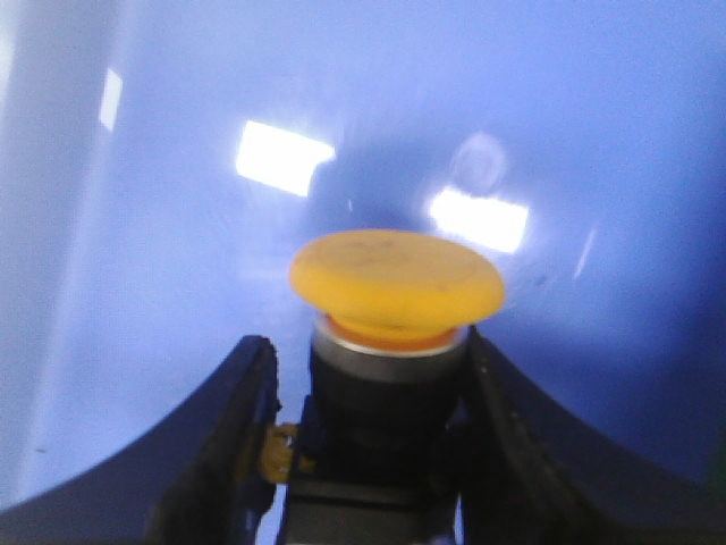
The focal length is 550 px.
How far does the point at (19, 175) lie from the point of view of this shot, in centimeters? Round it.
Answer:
14cm
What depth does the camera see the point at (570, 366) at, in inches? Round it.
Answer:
7in
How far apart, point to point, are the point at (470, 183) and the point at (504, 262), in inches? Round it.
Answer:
1in
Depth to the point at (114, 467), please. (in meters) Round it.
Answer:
0.07m
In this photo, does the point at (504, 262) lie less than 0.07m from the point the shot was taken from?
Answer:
no
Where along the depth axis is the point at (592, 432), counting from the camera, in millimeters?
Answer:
83mm
